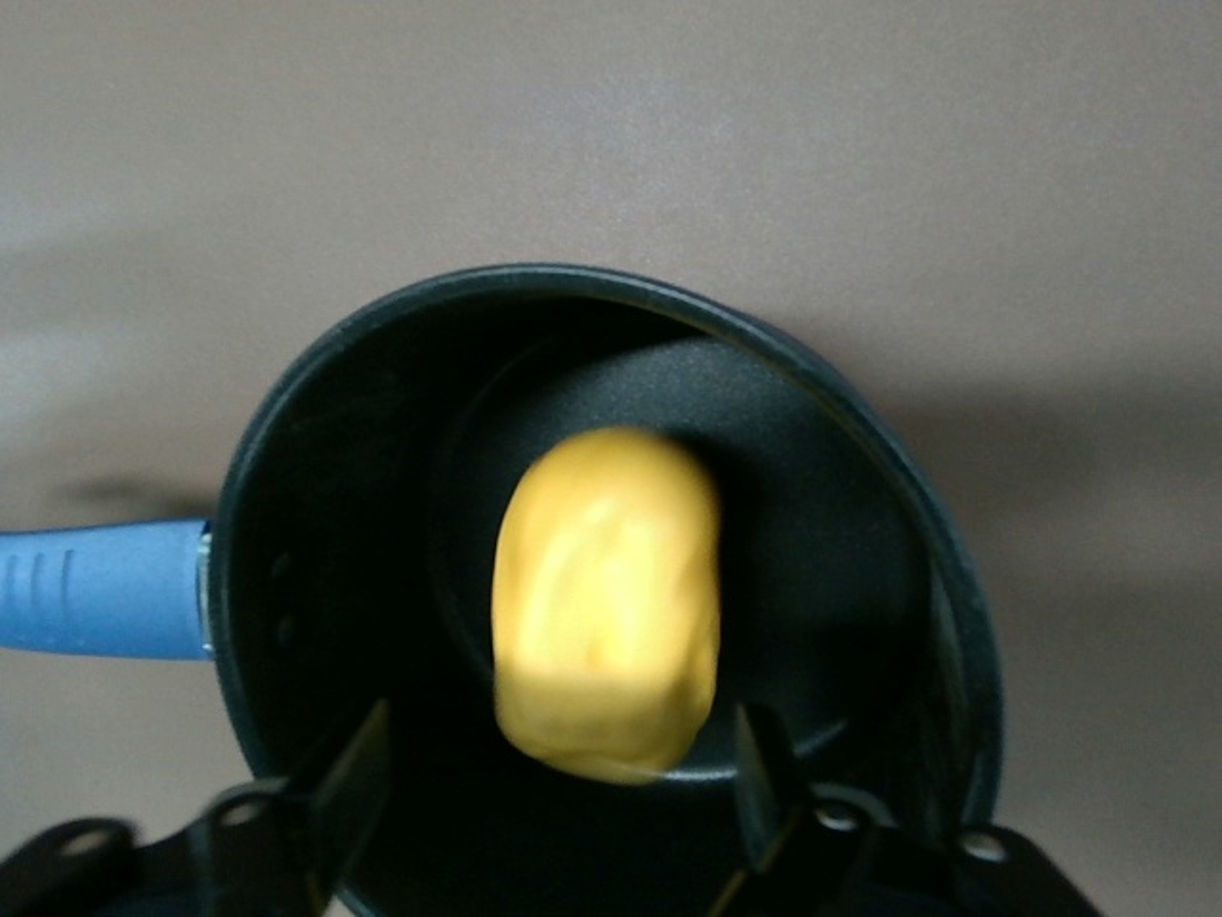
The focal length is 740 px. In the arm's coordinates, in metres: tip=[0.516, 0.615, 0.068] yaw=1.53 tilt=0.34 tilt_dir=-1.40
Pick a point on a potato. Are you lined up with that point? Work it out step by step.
Potato: at (608, 602)
Where the gripper would land: (568, 729)
Offset right in the image ~ 0.008 m
Offset up in the image ~ 0.028 m
Image right, in the arm's axes = (cos(yaw), sin(yaw)) = (cos(1.53), sin(1.53)) = (0.041, 0.999)
Image up, in the arm's axes = (-sin(yaw), cos(yaw)) = (-0.999, 0.041)
Move = offset right * image right + offset up * image up = 0.008 * (0.041, 0.999) + 0.028 * (-0.999, 0.041) = (-0.028, 0.009) m
New position = tip + move = (0.516, 0.615) + (-0.028, 0.009) = (0.488, 0.624) m
Distance to move = sqrt((-0.028)**2 + 0.009**2) = 0.029 m
Lined up (within 0.02 m)? 0.029 >= 0.02, so no
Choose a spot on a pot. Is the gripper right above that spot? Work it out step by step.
Pot: at (308, 480)
Where the gripper would land: (568, 729)
Offset right in the image ~ -0.069 m
Offset up in the image ~ 0.052 m
Image right, in the arm's axes = (cos(yaw), sin(yaw)) = (cos(1.53), sin(1.53)) = (0.041, 0.999)
Image up, in the arm's axes = (-sin(yaw), cos(yaw)) = (-0.999, 0.041)
Move = offset right * image right + offset up * image up = -0.069 * (0.041, 0.999) + 0.052 * (-0.999, 0.041) = (-0.055, -0.067) m
New position = tip + move = (0.516, 0.615) + (-0.055, -0.067) = (0.461, 0.548) m
Distance to move = sqrt((-0.055)**2 + (-0.067)**2) = 0.087 m
Lined up (within 0.02 m)? 0.087 >= 0.02, so no
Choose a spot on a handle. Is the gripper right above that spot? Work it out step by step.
Handle: at (96, 595)
Where the gripper would land: (568, 729)
Offset right in the image ~ -0.118 m
Offset up in the image ~ 0.025 m
Image right, in the arm's axes = (cos(yaw), sin(yaw)) = (cos(1.53), sin(1.53)) = (0.041, 0.999)
Image up, in the arm's axes = (-sin(yaw), cos(yaw)) = (-0.999, 0.041)
Move = offset right * image right + offset up * image up = -0.118 * (0.041, 0.999) + 0.025 * (-0.999, 0.041) = (-0.030, -0.117) m
New position = tip + move = (0.516, 0.615) + (-0.030, -0.117) = (0.486, 0.498) m
Distance to move = sqrt((-0.030)**2 + (-0.117)**2) = 0.121 m
Lined up (within 0.02 m)? 0.121 >= 0.02, so no
